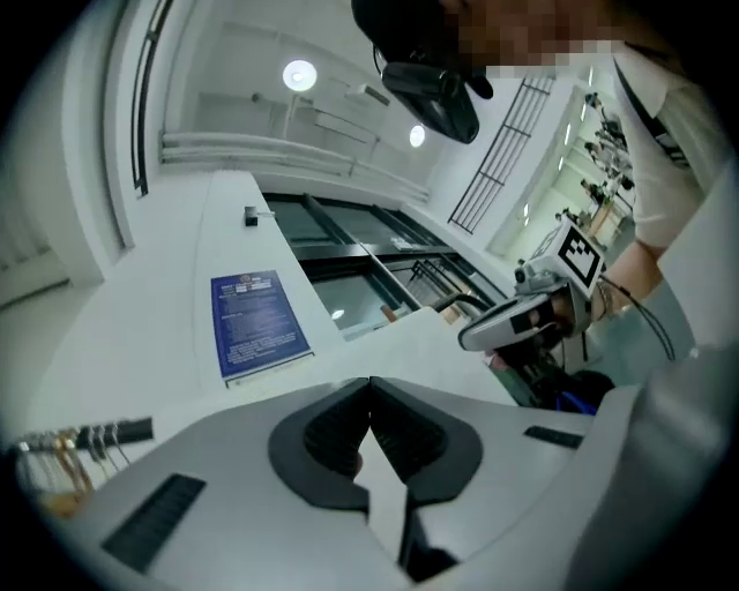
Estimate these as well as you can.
Which would the camera see as farther away: pixel (217, 352) or the blue notice at (259, 327)? Tell me briefly. The blue notice at (259, 327) is deeper.
Estimate depth: pixel (240, 231). Tell me briefly. I'd say 37.6 inches.
What's the range from the camera to pixel (333, 203)? Tell me briefly. 128.1 inches.
Guess how far pixel (293, 318) is from the lens. Tell me briefly. Estimated at 26.1 inches.
Which is at a greater distance from the camera, pixel (338, 189) or pixel (440, 208)? Tell me briefly. Pixel (440, 208), it's more distant.
Please estimate how far the blue notice at (259, 327) lies from pixel (440, 208). Tell me briefly. I'd say 226.8 inches.
Quick one: depth of pixel (261, 359)? Tell me briefly. The camera is 19.1 inches from pixel (261, 359).
What is the true 3D distance from pixel (293, 318) to pixel (261, 359)? Tell me briefly. Close to 8.4 inches.
